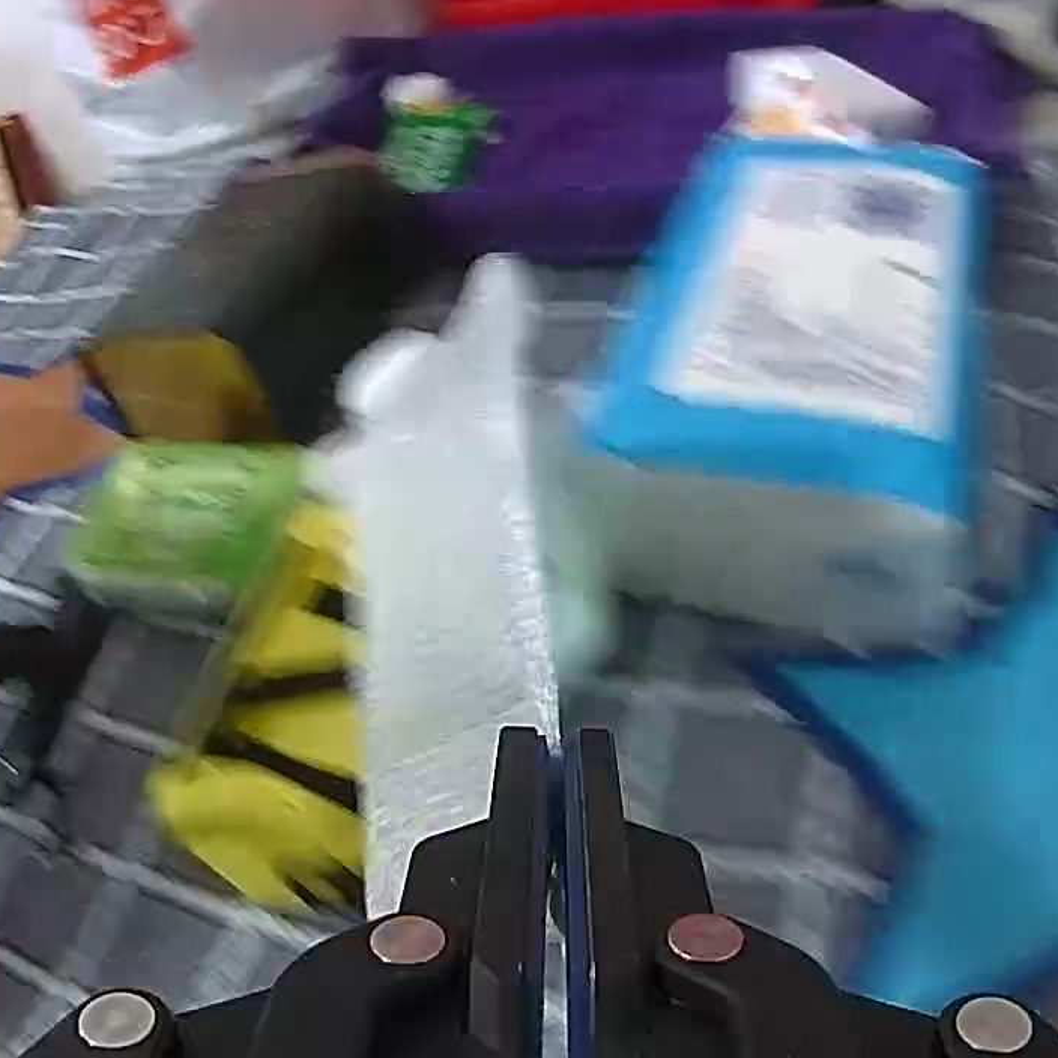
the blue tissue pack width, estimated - 9cm
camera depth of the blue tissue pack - 20cm
